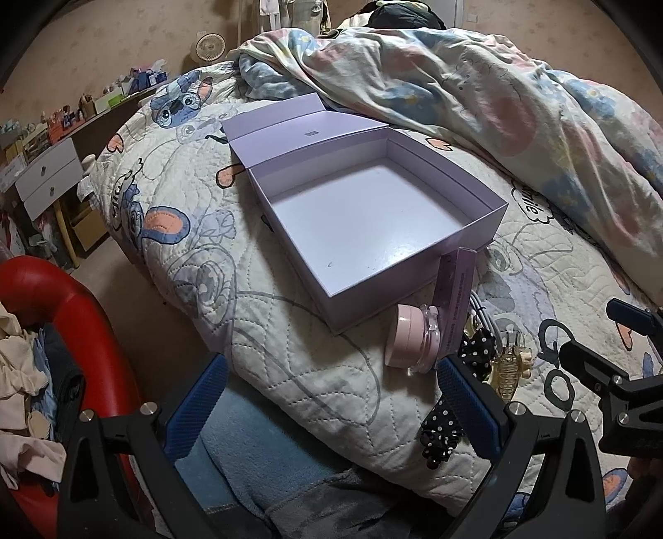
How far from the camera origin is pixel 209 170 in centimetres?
37.0

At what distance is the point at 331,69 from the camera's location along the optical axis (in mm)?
484

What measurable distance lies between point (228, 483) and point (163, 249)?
0.883 feet

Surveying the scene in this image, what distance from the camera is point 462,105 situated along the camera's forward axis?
374 millimetres

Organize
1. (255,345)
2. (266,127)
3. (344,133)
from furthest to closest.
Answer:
(266,127) → (344,133) → (255,345)

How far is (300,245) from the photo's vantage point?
275 millimetres

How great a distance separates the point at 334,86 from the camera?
0.50 meters

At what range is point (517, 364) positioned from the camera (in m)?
0.15

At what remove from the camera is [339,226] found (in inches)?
11.33

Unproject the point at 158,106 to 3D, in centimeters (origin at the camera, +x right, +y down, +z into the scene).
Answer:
(-46.7, -47.2, 44.8)

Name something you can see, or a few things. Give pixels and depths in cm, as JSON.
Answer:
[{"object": "pink jar", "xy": [408, 341], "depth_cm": 17.0}]

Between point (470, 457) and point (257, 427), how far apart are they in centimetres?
18.3

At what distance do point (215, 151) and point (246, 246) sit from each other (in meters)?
0.28

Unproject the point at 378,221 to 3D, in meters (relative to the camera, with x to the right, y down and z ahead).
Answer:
(0.056, -0.069, 0.288)

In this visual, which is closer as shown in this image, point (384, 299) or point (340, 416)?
point (340, 416)

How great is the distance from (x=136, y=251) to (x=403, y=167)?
453 mm

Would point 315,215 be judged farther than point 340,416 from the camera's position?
Yes

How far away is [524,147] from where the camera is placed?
31.2 centimetres
